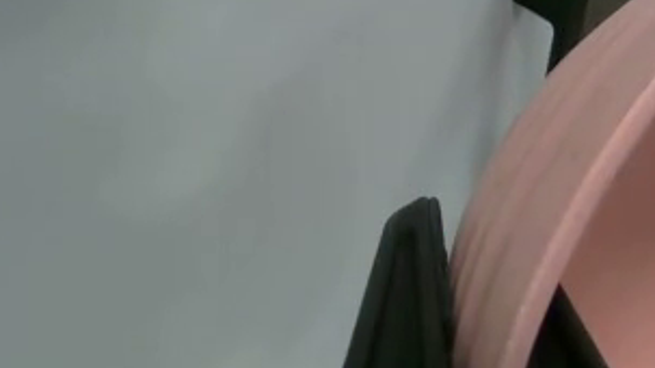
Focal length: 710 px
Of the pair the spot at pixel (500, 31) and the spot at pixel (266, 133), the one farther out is the spot at pixel (500, 31).
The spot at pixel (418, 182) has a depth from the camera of 10.6 inches.
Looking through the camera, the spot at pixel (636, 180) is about 5.4 inches away.
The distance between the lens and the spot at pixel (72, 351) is 8.1 inches.
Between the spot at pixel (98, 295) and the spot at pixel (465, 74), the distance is 5.6 inches.
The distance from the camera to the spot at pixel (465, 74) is 10.1 inches.
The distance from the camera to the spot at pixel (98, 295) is 7.9 inches.
